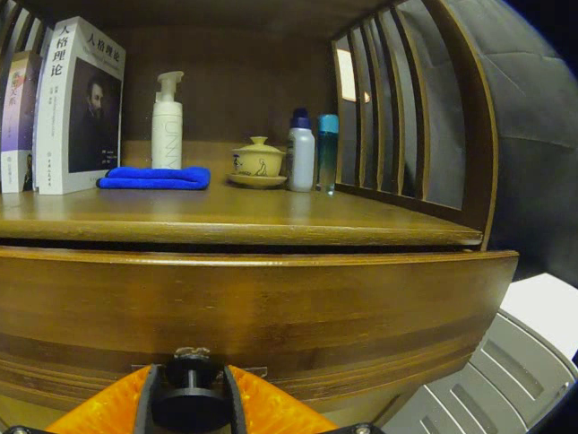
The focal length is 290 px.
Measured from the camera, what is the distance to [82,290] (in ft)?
0.340

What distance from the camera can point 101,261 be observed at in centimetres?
10.5

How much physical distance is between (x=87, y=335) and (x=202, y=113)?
18.27 inches

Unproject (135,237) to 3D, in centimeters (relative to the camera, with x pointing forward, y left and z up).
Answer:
(14.8, 8.5, -1.2)

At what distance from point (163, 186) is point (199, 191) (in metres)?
0.046

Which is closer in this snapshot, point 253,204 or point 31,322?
point 31,322

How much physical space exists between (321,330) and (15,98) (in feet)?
1.417

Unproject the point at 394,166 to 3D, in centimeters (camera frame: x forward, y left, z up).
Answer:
(38.5, -15.1, 8.0)

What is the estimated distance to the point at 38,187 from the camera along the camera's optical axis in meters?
0.242

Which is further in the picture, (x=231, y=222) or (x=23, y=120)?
(x=23, y=120)

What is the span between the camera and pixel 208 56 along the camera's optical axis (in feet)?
1.492

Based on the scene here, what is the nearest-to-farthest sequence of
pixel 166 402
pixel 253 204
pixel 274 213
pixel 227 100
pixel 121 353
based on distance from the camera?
pixel 166 402
pixel 121 353
pixel 274 213
pixel 253 204
pixel 227 100

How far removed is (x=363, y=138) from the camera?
46.3cm

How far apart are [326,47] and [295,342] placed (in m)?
0.617

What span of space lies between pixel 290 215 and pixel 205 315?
0.115 m

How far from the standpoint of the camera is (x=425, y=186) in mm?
336

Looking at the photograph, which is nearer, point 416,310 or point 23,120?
point 416,310

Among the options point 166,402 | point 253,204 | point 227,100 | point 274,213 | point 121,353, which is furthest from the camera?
point 227,100

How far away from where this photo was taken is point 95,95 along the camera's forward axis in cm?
28.9

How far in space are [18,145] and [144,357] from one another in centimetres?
33.8

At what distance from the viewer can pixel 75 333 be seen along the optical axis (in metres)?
0.105

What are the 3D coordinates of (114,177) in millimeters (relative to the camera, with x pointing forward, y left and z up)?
(311, 209, 60)

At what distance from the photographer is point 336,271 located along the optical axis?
0.143m
